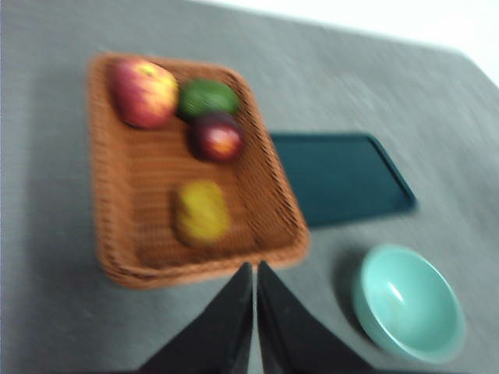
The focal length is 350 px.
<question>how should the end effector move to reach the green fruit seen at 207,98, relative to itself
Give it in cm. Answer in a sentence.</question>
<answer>Move the gripper 6.0 cm to the left, 2.1 cm up and 34.3 cm forward.</answer>
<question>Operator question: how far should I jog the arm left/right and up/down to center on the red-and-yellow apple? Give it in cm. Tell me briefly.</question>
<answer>Just 12.2 cm to the left and 3.3 cm up.</answer>
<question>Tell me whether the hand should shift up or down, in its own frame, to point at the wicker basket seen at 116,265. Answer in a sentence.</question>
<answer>To aim directly at the wicker basket seen at 116,265, the end effector must shift, in its own frame, down.</answer>
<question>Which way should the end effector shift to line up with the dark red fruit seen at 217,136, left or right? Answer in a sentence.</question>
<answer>Pretty sure it's left.</answer>
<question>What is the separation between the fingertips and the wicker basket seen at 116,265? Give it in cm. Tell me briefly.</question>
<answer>Around 19.4 cm to the wicker basket.</answer>
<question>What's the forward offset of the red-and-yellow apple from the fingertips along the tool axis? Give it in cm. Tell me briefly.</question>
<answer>Around 29.7 cm forward.</answer>
